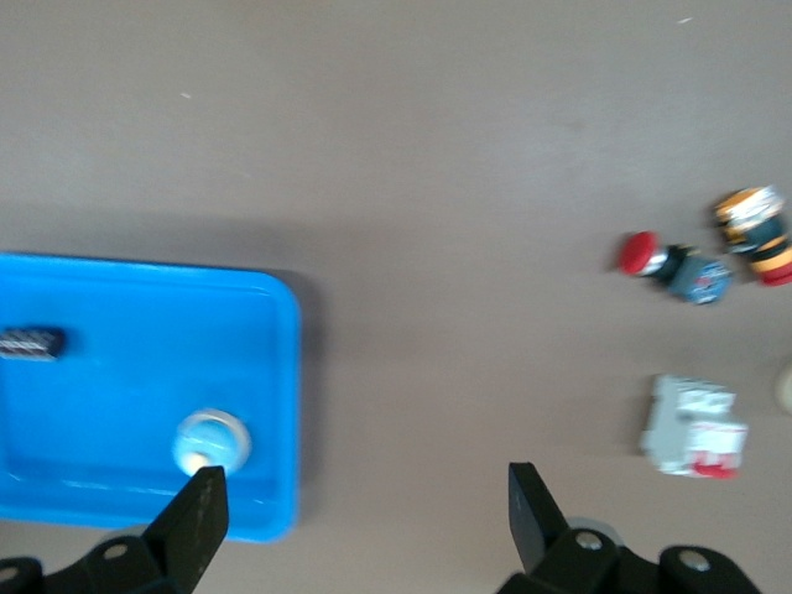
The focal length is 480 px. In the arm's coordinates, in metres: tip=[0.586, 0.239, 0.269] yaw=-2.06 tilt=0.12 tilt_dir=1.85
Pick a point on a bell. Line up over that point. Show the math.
Bell: at (210, 442)
Where the gripper would land: (409, 305)
Gap right in the picture ≈ -0.180 m
Gap up in the picture ≈ -0.118 m
Picture right, in the arm's axes = (cos(yaw), sin(yaw)) = (cos(-2.06), sin(-2.06)) = (-0.470, -0.883)
Picture up, in the arm's axes = (-sin(yaw), cos(yaw)) = (0.883, -0.470)
Move = gap right × picture right + gap up × picture up = -0.180 × (-0.470, -0.883) + (-0.118) × (0.883, -0.470) = (-0.020, 0.214) m
Target = tip + move = (0.586, 0.239) + (-0.020, 0.214) = (0.566, 0.453) m
Distance to move = √((-0.020)² + 0.214²) = 0.215 m
Lined up before the move (within 0.02 m)? 0.215 ≥ 0.02, so no
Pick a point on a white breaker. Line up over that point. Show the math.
White breaker: at (693, 427)
Where the gripper would land: (409, 305)
Gap right in the picture ≈ 0.227 m
Gap up in the picture ≈ -0.085 m
Picture right, in the arm's axes = (cos(yaw), sin(yaw)) = (cos(-2.06), sin(-2.06)) = (-0.470, -0.883)
Picture up, in the arm's axes = (-sin(yaw), cos(yaw)) = (0.883, -0.470)
Move = gap right × picture right + gap up × picture up = 0.227 × (-0.470, -0.883) + (-0.085) × (0.883, -0.470) = (-0.182, -0.160) m
Target = tip + move = (0.586, 0.239) + (-0.182, -0.160) = (0.404, 0.079) m
Distance to move = √((-0.182)² + (-0.160)²) = 0.242 m
Lined up before the move (within 0.02 m)? 0.242 ≥ 0.02, so no
